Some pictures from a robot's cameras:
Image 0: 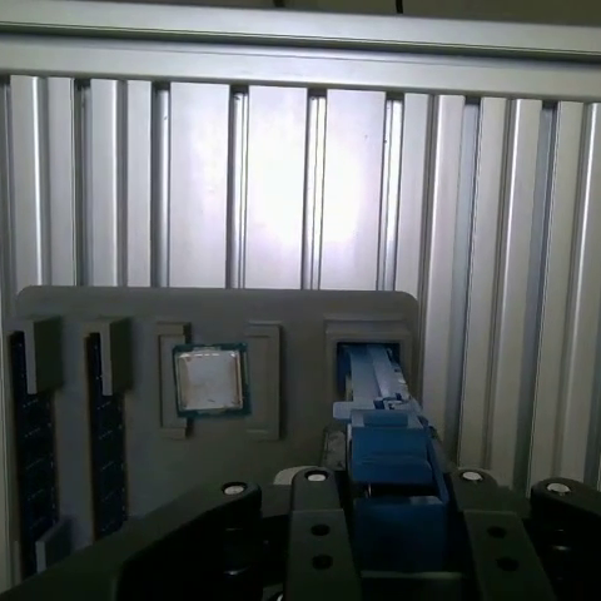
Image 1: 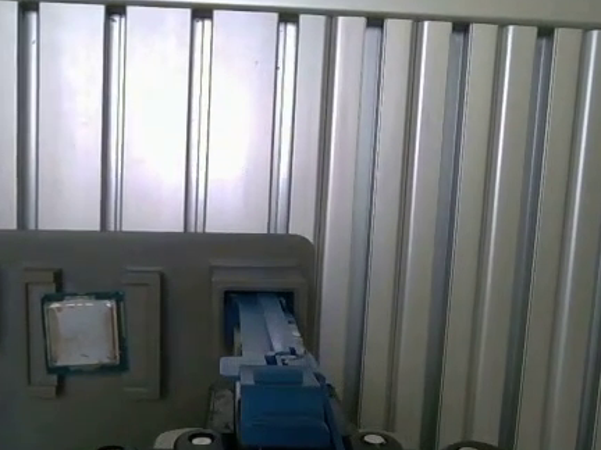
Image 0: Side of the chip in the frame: left.
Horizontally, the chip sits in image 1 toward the left.
